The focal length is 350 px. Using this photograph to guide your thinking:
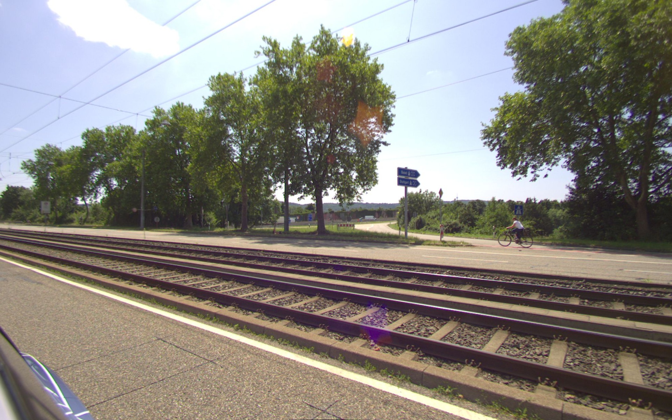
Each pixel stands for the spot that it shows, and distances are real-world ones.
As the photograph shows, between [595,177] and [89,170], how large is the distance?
2937 inches

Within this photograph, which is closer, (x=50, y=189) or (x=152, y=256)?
(x=152, y=256)

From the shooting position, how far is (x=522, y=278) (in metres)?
8.26

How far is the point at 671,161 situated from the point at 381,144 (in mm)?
18473

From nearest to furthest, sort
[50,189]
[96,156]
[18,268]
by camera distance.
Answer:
[18,268]
[96,156]
[50,189]

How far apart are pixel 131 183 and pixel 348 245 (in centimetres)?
4971

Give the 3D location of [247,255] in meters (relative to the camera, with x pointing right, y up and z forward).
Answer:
(-3.35, -1.82, 14.03)

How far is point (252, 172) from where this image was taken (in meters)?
35.3

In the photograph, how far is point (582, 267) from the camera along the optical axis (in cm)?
1101

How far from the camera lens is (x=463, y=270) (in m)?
10.3

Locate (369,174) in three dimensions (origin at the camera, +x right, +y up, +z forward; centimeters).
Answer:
(376, 323, 3422)

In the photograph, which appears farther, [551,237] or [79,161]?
[79,161]

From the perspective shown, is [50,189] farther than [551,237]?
Yes

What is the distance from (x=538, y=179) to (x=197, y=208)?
149ft

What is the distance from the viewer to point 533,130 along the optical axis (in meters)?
23.6

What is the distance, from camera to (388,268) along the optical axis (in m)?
10.2

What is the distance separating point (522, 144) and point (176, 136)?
45220 mm

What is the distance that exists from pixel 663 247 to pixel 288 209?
28.6 metres

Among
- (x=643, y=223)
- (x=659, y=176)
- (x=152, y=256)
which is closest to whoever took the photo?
(x=152, y=256)

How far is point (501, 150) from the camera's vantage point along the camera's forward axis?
2724 cm

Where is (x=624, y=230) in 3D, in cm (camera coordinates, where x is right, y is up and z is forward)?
(1997, -140, 2377)

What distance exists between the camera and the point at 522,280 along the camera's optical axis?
820 centimetres

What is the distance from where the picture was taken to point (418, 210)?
79.5 metres
